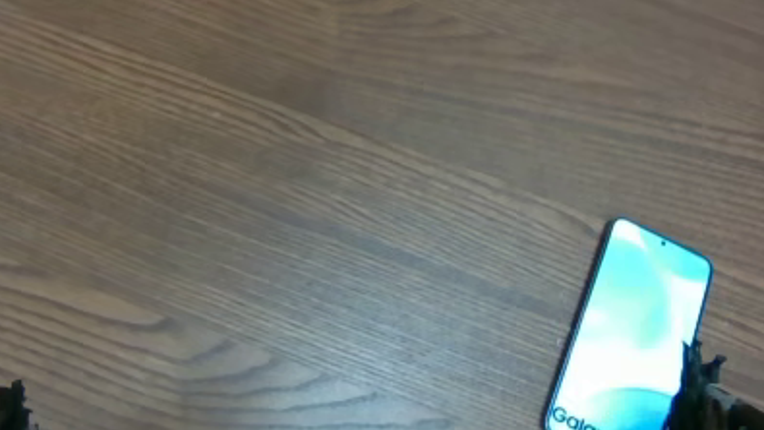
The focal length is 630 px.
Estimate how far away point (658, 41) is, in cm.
49.9
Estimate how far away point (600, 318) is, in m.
0.404
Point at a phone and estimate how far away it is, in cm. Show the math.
Pixel: (646, 295)
Edges: (575, 330), (681, 365)
Apparent span = sqrt((681 - 575)^2 + (365 - 330)^2) = 112 px
Actual span ≈ 7.1 cm
Depth = focal length * actual span / apparent span = 630 * 7.1 / 112 = 39.9 cm
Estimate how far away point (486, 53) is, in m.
0.473
